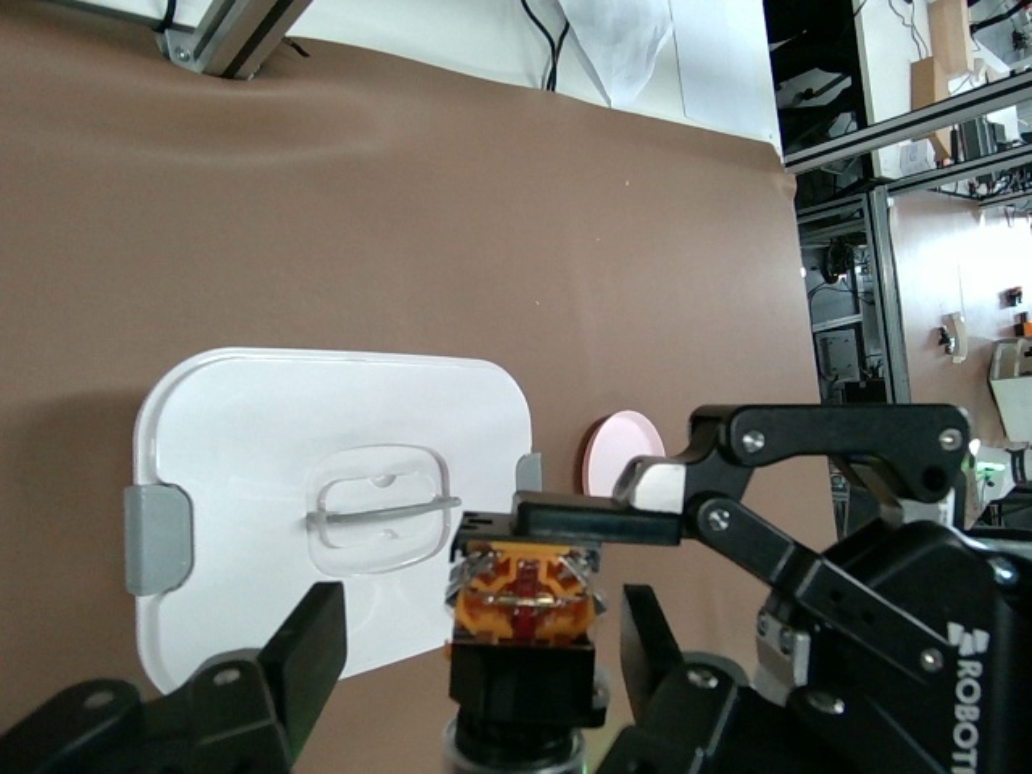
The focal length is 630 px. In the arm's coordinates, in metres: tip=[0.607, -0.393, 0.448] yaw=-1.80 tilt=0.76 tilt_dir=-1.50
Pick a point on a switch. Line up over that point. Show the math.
Switch: pixel (526, 603)
Where the gripper would land: (481, 630)
Gap right in the image: about 0.004 m
Gap up in the image: about 0.007 m
Image right, in the arm's axes = (cos(yaw), sin(yaw)) = (cos(-1.80), sin(-1.80)) = (-0.227, -0.974)
Image up, in the arm's axes = (-sin(yaw), cos(yaw)) = (0.974, -0.227)
Move = gap right * image right + gap up * image up = 0.004 * (-0.227, -0.974) + 0.007 * (0.974, -0.227) = (0.006, -0.005) m
Target = tip + move = (0.607, -0.393) + (0.006, -0.005) = (0.613, -0.398) m
Length of the move = sqrt(0.006^2 + (-0.005)^2) = 0.008 m
Lined up before the move (within 0.02 m)? 0.008 < 0.02, so yes
